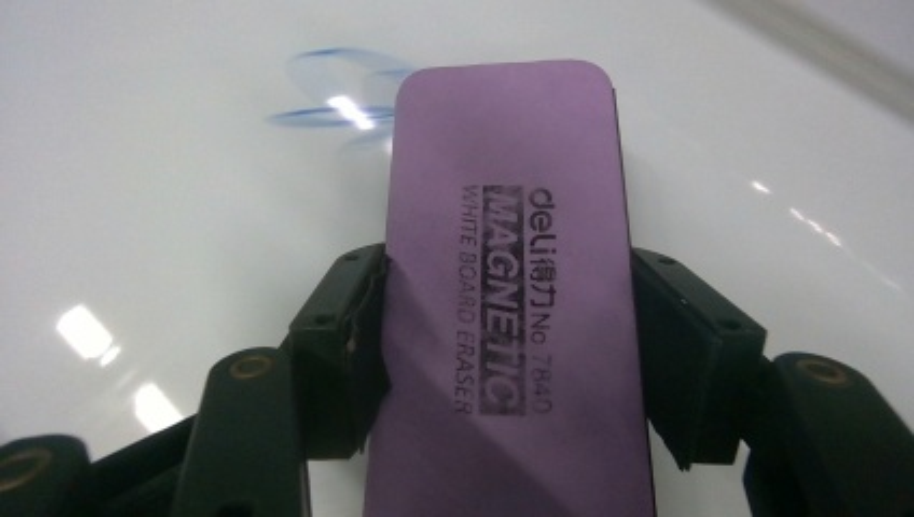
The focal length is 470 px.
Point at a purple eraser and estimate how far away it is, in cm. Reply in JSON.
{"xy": [509, 436], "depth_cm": 7.7}
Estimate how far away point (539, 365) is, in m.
0.08
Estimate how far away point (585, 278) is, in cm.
8.2
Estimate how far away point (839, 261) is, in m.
0.13
